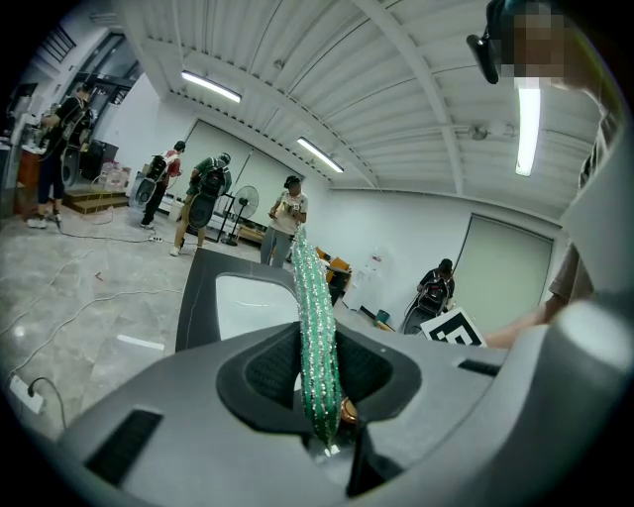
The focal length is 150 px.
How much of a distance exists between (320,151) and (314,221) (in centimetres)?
254.8

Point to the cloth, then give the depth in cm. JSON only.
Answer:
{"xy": [317, 338], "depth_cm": 8.7}

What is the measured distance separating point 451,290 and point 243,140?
5.183 m

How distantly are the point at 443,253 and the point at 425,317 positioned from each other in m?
1.390

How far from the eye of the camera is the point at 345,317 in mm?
2396

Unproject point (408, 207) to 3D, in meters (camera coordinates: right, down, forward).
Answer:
(2.031, -0.911, 2.827)

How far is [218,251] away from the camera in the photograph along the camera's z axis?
251.9 centimetres

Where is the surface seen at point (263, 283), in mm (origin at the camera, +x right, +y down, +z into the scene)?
(-208, 139, 585)

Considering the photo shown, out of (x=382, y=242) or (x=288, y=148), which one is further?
(x=288, y=148)

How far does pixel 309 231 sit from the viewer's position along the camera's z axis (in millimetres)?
5052

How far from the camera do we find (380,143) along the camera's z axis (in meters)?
2.123

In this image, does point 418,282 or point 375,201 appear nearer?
point 418,282

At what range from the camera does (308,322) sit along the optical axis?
92mm

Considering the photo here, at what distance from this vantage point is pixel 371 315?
2714mm

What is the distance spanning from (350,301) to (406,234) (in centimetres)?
177.2

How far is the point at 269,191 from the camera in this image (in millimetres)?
4096

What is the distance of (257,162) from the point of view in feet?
11.975
